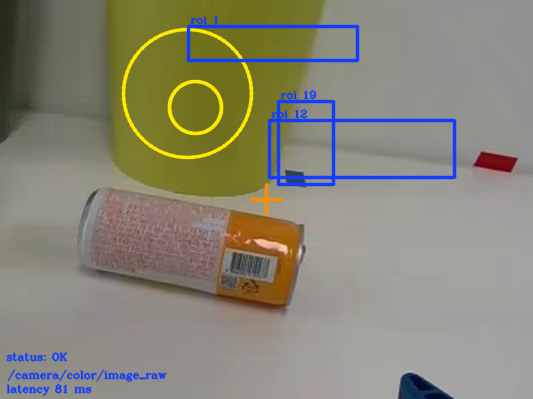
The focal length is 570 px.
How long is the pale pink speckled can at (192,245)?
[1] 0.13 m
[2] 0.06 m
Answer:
[1]
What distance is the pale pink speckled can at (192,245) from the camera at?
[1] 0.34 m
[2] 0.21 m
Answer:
[1]
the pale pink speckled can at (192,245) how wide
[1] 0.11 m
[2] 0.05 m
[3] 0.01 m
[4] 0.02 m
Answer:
[2]
